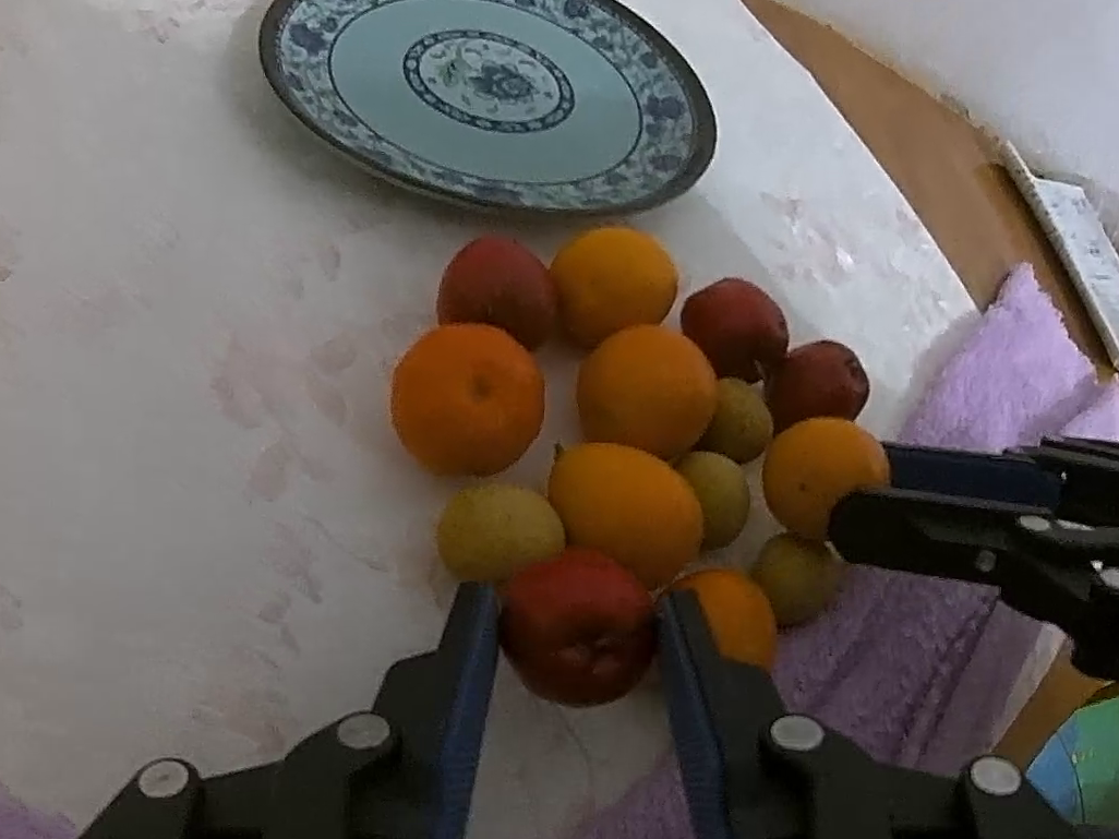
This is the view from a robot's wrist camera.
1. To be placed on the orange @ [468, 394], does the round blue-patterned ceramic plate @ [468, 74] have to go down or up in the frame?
down
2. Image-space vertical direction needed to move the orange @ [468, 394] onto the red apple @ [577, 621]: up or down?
down
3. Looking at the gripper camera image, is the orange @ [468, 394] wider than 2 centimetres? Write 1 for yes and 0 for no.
1
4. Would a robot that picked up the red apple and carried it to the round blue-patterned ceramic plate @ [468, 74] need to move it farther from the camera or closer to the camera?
farther
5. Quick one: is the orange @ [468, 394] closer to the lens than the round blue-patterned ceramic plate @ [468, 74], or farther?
closer
